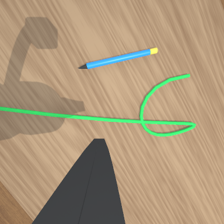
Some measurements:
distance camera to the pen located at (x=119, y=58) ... 18.8 cm
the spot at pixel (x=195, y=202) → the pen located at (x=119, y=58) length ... 33.9 cm
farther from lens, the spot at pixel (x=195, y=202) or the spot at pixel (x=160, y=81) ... the spot at pixel (x=195, y=202)
